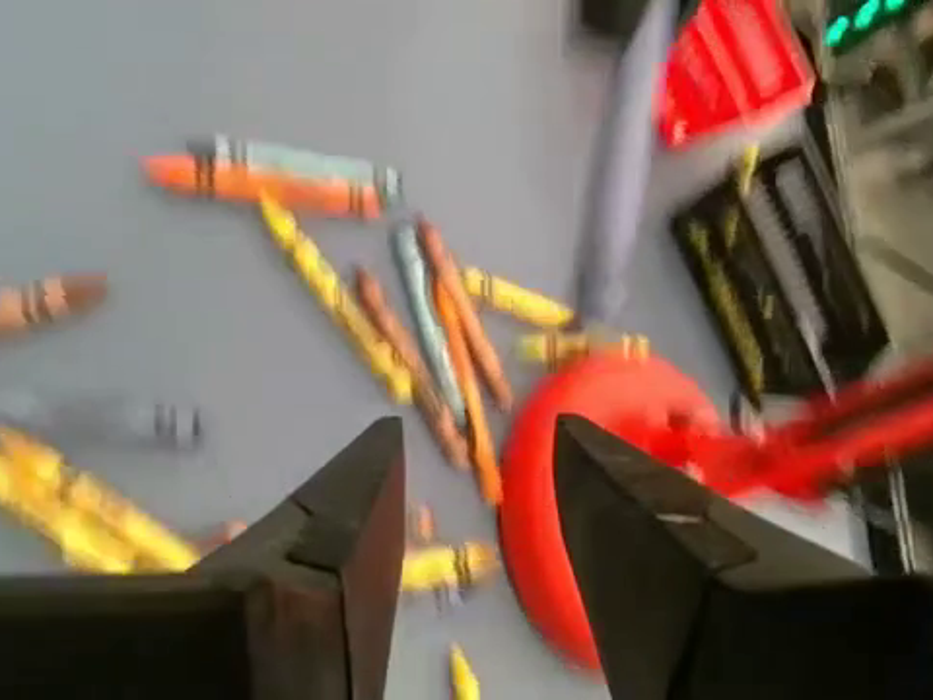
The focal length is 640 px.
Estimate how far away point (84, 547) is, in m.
0.177
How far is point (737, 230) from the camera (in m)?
0.353
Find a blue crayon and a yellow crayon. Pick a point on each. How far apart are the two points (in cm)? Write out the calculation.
Blue crayon: at (411, 263), depth ≈ 26.7 cm
Yellow crayon: at (311, 265), depth ≈ 23.9 cm
Gap in the image plane ≈ 3.7 cm
Depth gap = 26.7 - 23.9 = 2.8 cm
Total distance = √(gap in the image plane² + depth gap²) = √(3.7² + 2.8²) = 4.6 cm
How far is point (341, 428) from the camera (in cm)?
23.6
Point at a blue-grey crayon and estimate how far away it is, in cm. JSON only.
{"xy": [113, 419], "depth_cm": 19.4}
